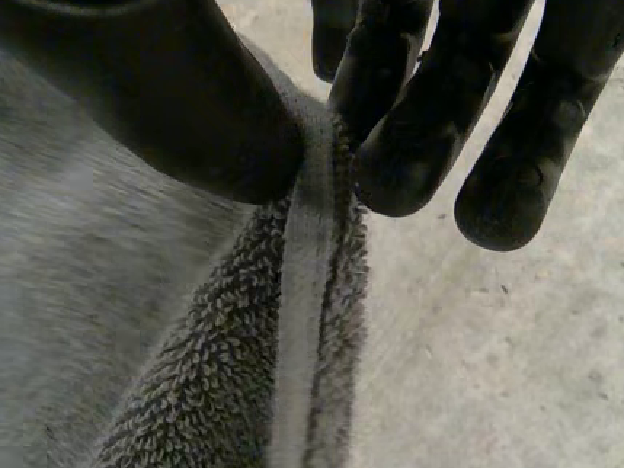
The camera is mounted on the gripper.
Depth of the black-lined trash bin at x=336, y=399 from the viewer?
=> I can't find the black-lined trash bin in this picture.
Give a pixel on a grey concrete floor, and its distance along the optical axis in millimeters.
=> x=617, y=393, 569 mm
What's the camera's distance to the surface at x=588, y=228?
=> About 614 mm.
